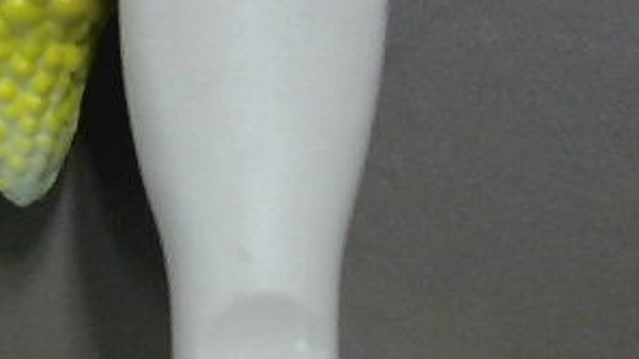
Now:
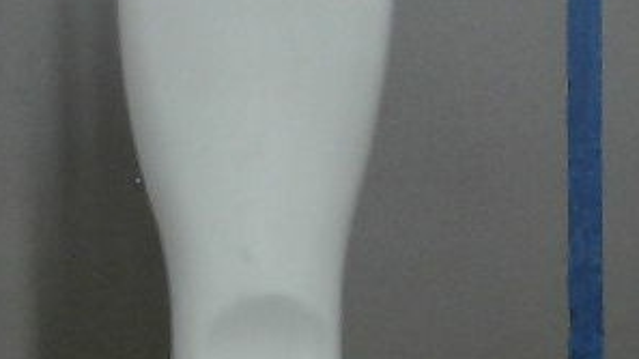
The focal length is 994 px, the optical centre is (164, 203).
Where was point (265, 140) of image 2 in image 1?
moved
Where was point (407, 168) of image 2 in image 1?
out of view
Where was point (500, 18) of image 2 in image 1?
out of view
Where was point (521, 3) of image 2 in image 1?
out of view
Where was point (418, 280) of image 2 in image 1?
out of view
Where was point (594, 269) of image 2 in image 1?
out of view
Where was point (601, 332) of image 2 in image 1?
out of view
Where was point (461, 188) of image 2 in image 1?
out of view
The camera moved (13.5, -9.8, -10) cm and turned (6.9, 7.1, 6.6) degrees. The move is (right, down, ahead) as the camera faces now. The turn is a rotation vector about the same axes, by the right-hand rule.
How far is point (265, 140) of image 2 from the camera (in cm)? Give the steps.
Match in image 1: it moved, so can't triangulate
Depth by eye ≈ 15.4 cm
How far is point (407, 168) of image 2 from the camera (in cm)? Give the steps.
Match in image 1: out of view, so can't triangulate
Depth by eye ≈ 29.3 cm
